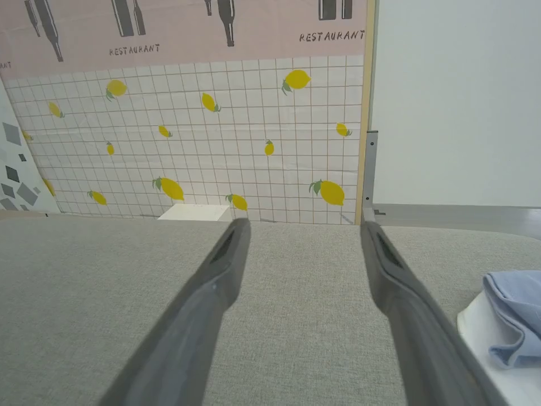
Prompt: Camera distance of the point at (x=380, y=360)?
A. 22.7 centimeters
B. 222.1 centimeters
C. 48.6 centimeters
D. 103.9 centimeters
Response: A.

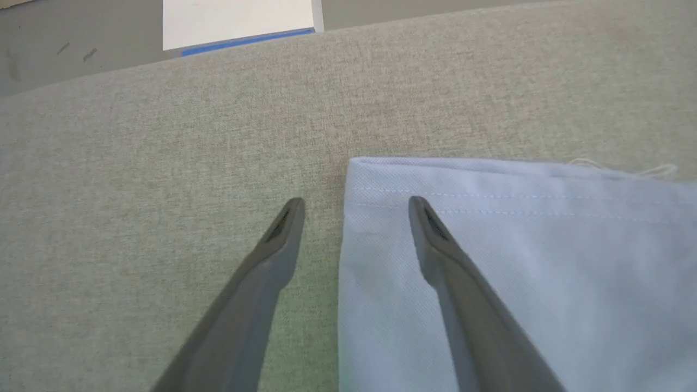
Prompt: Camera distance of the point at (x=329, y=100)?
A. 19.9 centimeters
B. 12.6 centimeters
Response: B.

